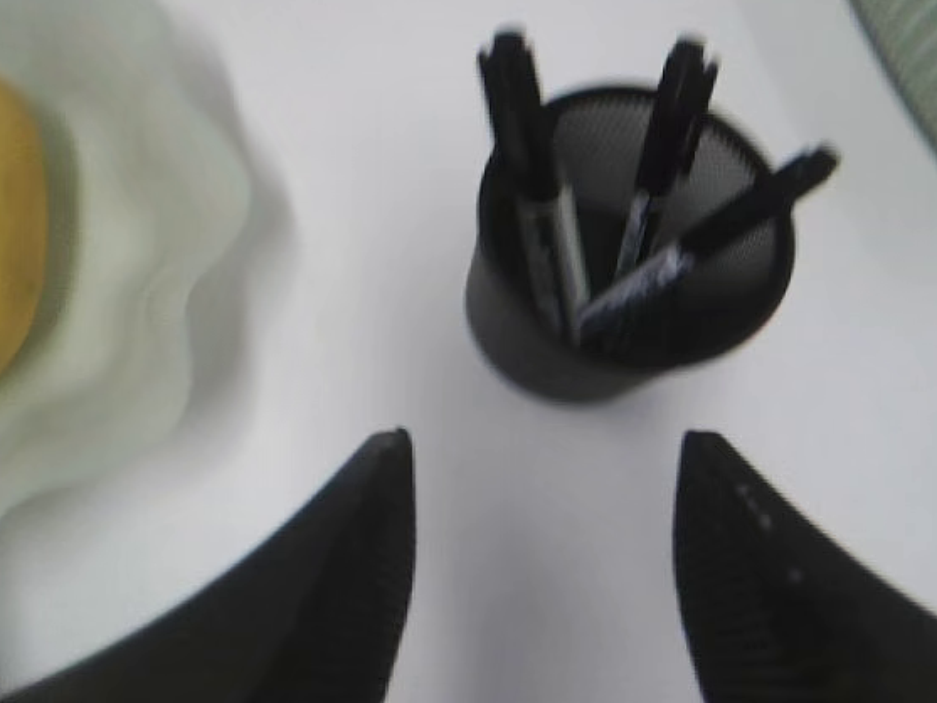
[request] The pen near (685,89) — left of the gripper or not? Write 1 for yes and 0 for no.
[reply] 0
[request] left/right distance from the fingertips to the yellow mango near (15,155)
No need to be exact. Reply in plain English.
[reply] Compared with the fingertips, the yellow mango sits off to the side by 6 inches to the left.
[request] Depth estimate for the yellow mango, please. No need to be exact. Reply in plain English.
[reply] Measured from the camera, the yellow mango is 10 inches away.
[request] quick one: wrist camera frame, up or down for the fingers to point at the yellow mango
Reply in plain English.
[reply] In the gripper's camera frame, the direction toward the yellow mango is up.
